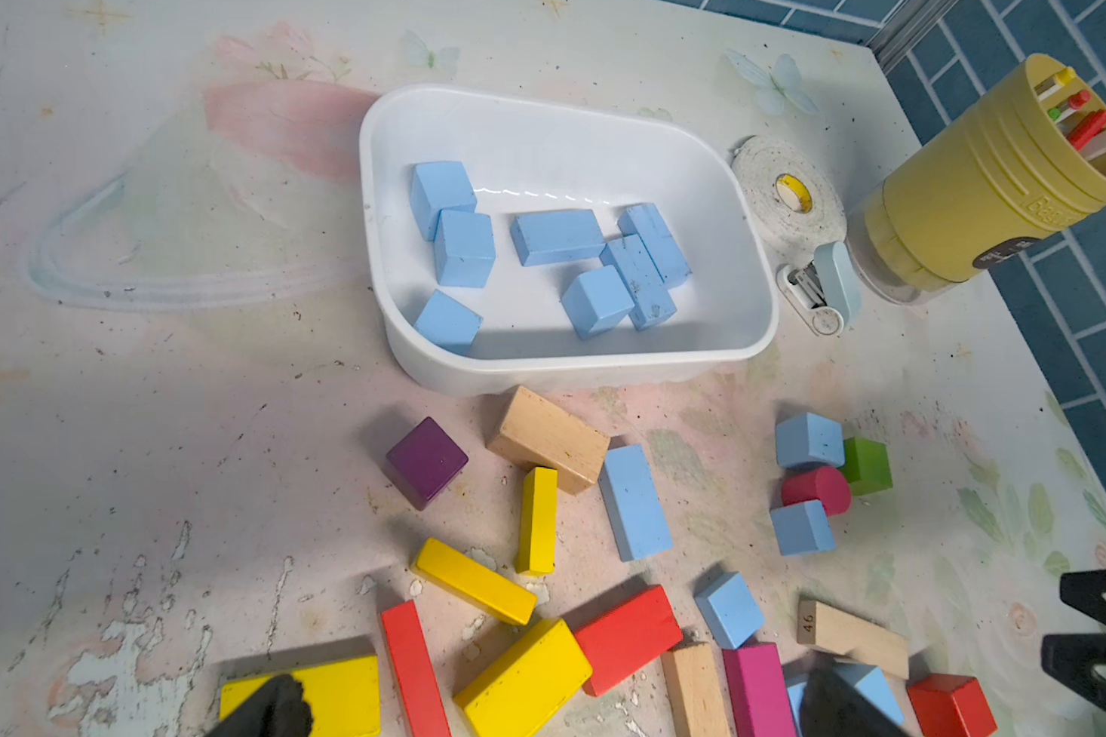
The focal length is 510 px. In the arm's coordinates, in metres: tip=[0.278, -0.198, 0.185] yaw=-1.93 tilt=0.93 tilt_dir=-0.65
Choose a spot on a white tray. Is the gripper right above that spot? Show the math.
White tray: pixel (544, 155)
Spot straight below the gripper: (427, 648)
Gap right in the image ~ 0.050 m
Gap up in the image ~ 0.280 m
Image right, in the arm's axes = (cos(yaw), sin(yaw)) = (cos(-1.93), sin(-1.93)) = (-0.352, -0.936)
Image up, in the arm's axes = (-sin(yaw), cos(yaw)) = (0.936, -0.352)
Move = gap right * image right + gap up * image up = 0.050 * (-0.352, -0.936) + 0.280 * (0.936, -0.352) = (0.244, -0.145) m
Goal = tip + move = (0.278, -0.198) + (0.244, -0.145) = (0.522, -0.343) m
Length of the move = sqrt(0.244**2 + (-0.145)**2) = 0.284 m
Lined up (within 0.02 m)? 0.284 >= 0.02, so no
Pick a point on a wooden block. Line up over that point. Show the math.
Wooden block: pixel (539, 434)
Spot straight below the gripper: (427, 648)
Gap right in the image ~ 0.050 m
Gap up in the image ~ 0.096 m
Image right, in the arm's axes = (cos(yaw), sin(yaw)) = (cos(-1.93), sin(-1.93)) = (-0.352, -0.936)
Image up, in the arm's axes = (-sin(yaw), cos(yaw)) = (0.936, -0.352)
Move = gap right * image right + gap up * image up = 0.050 * (-0.352, -0.936) + 0.096 * (0.936, -0.352) = (0.072, -0.081) m
Goal = tip + move = (0.278, -0.198) + (0.072, -0.081) = (0.350, -0.279) m
Length of the move = sqrt(0.072**2 + (-0.081)**2) = 0.108 m
Lined up to begin with (within 0.02 m)? 0.108 >= 0.02, so no
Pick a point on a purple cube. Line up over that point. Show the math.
Purple cube: pixel (423, 459)
Spot straight below the gripper: (427, 648)
Gap right in the image ~ -0.010 m
Gap up in the image ~ 0.077 m
Image right, in the arm's axes = (cos(yaw), sin(yaw)) = (cos(-1.93), sin(-1.93)) = (-0.352, -0.936)
Image up, in the arm's axes = (-sin(yaw), cos(yaw)) = (0.936, -0.352)
Move = gap right * image right + gap up * image up = -0.010 * (-0.352, -0.936) + 0.077 * (0.936, -0.352) = (0.076, -0.018) m
Goal = tip + move = (0.278, -0.198) + (0.076, -0.018) = (0.354, -0.216) m
Length of the move = sqrt(0.076**2 + (-0.018)**2) = 0.078 m
Lined up to begin with (within 0.02 m)? 0.078 >= 0.02, so no
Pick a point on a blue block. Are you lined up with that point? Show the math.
Blue block: pixel (735, 619)
Spot straight below the gripper: (427, 648)
Gap right in the image ~ 0.175 m
Gap up in the image ~ 0.011 m
Image right, in the arm's axes = (cos(yaw), sin(yaw)) = (cos(-1.93), sin(-1.93)) = (-0.352, -0.936)
Image up, in the arm's axes = (-sin(yaw), cos(yaw)) = (0.936, -0.352)
Move = gap right * image right + gap up * image up = 0.175 * (-0.352, -0.936) + 0.011 * (0.936, -0.352) = (-0.051, -0.168) m
Goal = tip + move = (0.278, -0.198) + (-0.051, -0.168) = (0.227, -0.366) m
Length of the move = sqrt((-0.051)**2 + (-0.168)**2) = 0.176 m
Lined up (within 0.02 m)? 0.176 >= 0.02, so no
